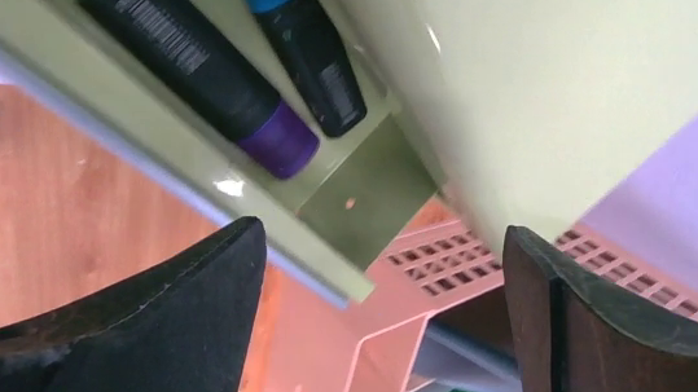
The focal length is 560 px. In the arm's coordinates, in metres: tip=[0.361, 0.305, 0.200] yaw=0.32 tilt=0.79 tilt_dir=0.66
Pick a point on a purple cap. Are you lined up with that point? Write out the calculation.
Purple cap: pixel (280, 143)
Going straight down, the gripper lands at: (224, 114)
Offset right in the picture ≈ 0.019 m
Offset up in the picture ≈ -0.020 m
Picture right, in the arm's axes = (cos(yaw), sin(yaw)) = (cos(0.32), sin(0.32)) = (0.949, 0.315)
Picture up, in the arm's axes = (-sin(yaw), cos(yaw)) = (-0.315, 0.949)
Move = offset right · picture right + offset up · picture up = 0.019 · (0.949, 0.315) + (-0.020) · (-0.315, 0.949) = (0.024, -0.013) m
Goal = tip + move = (0.361, 0.305) + (0.024, -0.013) = (0.385, 0.292) m
Length of the move = √(0.024² + (-0.013)²) = 0.027 m
Lined up (within 0.02 m)? 0.027 ≥ 0.02, so no
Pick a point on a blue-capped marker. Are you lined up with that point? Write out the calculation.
Blue-capped marker: pixel (286, 14)
Going straight down, the gripper lands at: (224, 114)
Offset right in the picture ≈ 0.031 m
Offset up in the picture ≈ 0.028 m
Picture right, in the arm's axes = (cos(yaw), sin(yaw)) = (cos(0.32), sin(0.32)) = (0.949, 0.315)
Picture up, in the arm's axes = (-sin(yaw), cos(yaw)) = (-0.315, 0.949)
Move = offset right · picture right + offset up · picture up = 0.031 · (0.949, 0.315) + 0.028 · (-0.315, 0.949) = (0.021, 0.036) m
Goal = tip + move = (0.361, 0.305) + (0.021, 0.036) = (0.382, 0.341) m
Length of the move = √(0.021² + 0.036²) = 0.042 m
Lined up (within 0.02 m)? 0.042 ≥ 0.02, so no
